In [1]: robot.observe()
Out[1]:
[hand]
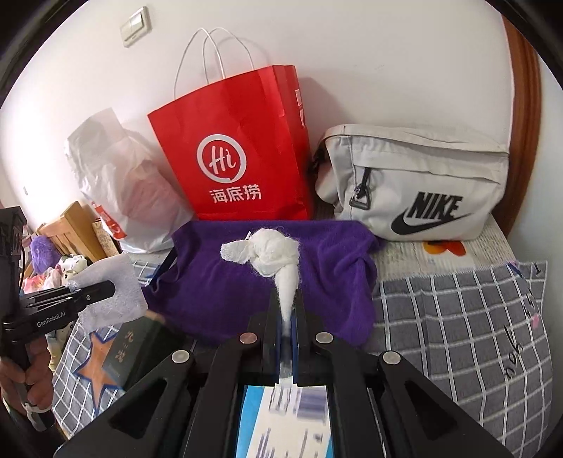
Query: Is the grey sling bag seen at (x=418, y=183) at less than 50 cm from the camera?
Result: Yep
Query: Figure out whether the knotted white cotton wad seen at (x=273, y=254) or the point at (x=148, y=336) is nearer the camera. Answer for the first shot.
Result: knotted white cotton wad seen at (x=273, y=254)
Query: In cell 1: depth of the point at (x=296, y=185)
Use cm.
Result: 32.1
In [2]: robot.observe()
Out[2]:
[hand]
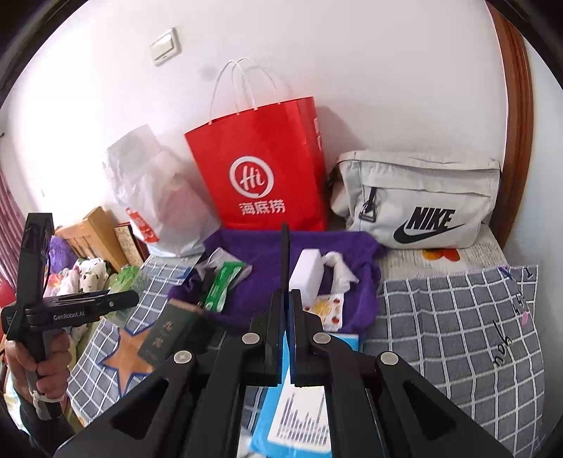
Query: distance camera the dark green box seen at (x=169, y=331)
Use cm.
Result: 26.9
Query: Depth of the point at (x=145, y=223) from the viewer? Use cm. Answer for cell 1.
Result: 35.6
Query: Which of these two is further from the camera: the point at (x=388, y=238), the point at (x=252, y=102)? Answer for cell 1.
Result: point at (x=388, y=238)
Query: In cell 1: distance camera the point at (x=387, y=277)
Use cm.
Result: 28.1
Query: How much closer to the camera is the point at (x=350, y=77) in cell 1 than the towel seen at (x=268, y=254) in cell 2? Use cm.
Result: 15.8
